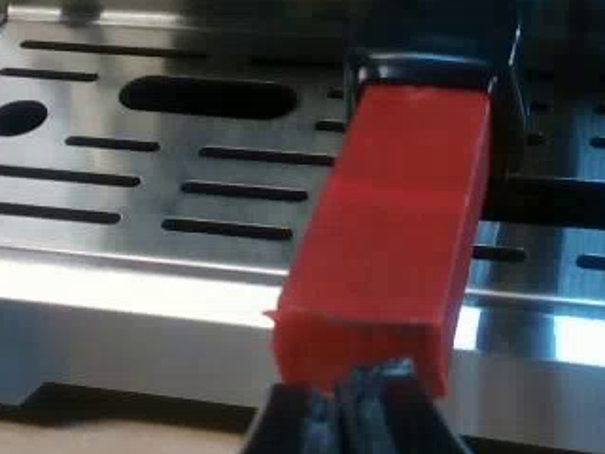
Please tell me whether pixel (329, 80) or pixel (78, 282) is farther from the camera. That would be pixel (329, 80).
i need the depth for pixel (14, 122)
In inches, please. Roughly 14.1 in.
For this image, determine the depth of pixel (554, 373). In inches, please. Pixel (554, 373) sits about 10.6 in away.
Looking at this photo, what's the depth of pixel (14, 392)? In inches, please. Roughly 12.6 in.
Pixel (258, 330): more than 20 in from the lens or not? No.
